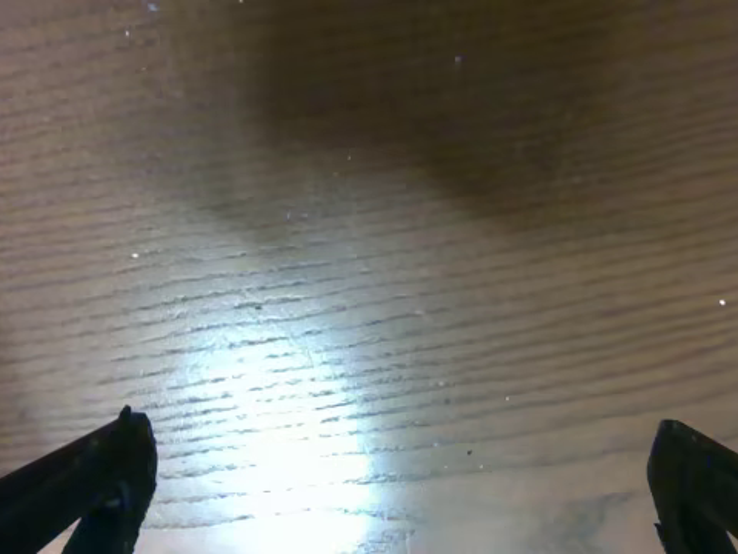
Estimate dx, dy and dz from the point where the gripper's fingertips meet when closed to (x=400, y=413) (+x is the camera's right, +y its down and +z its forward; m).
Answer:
(0.004, 0.009, 0.066)

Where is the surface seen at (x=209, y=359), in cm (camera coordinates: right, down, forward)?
(-4.8, 2.5, 15.6)

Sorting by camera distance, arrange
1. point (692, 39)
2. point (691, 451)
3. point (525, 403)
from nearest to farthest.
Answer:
point (691, 451) < point (692, 39) < point (525, 403)

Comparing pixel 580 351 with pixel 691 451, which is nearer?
pixel 691 451

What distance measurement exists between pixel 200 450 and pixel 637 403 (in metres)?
0.144

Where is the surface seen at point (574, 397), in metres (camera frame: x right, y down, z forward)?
(0.068, 0.040, 0.160)

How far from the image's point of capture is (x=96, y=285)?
150 millimetres

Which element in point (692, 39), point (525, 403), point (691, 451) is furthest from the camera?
point (525, 403)

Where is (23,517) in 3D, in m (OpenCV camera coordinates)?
(-0.045, 0.031, 0.068)

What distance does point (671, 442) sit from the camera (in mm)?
85

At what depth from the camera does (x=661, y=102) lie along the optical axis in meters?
0.136

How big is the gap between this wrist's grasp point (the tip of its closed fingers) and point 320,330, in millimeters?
65

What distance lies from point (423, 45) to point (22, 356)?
0.485 ft

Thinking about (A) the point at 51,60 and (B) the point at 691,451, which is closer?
(B) the point at 691,451

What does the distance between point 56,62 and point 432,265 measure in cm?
11.4

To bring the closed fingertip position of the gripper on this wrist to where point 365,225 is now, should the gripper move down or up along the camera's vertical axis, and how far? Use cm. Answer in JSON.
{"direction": "up", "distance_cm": 4.9}

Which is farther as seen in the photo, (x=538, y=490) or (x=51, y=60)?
(x=538, y=490)

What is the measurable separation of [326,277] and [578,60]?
0.094 m

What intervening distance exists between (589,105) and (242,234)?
0.105 m

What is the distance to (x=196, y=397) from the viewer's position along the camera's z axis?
0.522 ft

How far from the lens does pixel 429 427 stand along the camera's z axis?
0.162 meters

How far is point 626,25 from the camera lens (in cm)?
13.1

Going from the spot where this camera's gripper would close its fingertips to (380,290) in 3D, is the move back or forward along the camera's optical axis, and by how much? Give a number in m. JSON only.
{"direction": "forward", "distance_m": 0.056}

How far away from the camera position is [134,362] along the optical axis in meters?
0.156

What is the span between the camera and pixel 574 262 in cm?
14.8

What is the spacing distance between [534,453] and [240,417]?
98 mm

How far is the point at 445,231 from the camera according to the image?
0.478ft
